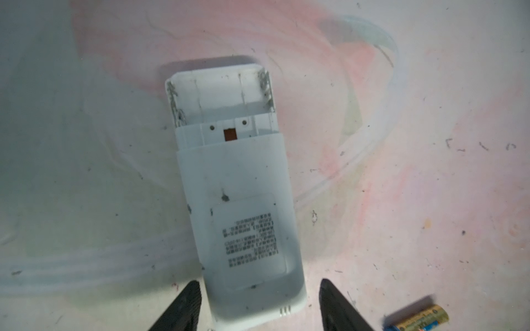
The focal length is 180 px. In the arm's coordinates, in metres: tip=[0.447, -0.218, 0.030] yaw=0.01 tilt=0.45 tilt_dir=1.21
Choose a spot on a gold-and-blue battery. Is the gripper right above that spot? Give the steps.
Gold-and-blue battery: at (433, 316)
Where the gripper would land: (255, 285)
Offset right in the image ≈ 0.127 m
Offset up in the image ≈ -0.038 m
Image right, in the arm's axes = (cos(yaw), sin(yaw)) = (cos(0.01), sin(0.01)) = (1.000, 0.010)
Image up, in the arm's axes = (-sin(yaw), cos(yaw)) = (-0.010, 1.000)
Move = offset right × image right + offset up × image up = 0.127 × (1.000, 0.010) + (-0.038) × (-0.010, 1.000) = (0.127, -0.037) m
Goal = tip + move = (0.447, -0.218) + (0.127, -0.037) = (0.574, -0.255) m
Distance to move = √(0.127² + (-0.037)²) = 0.132 m
Lined up (within 0.02 m)? 0.132 ≥ 0.02, so no
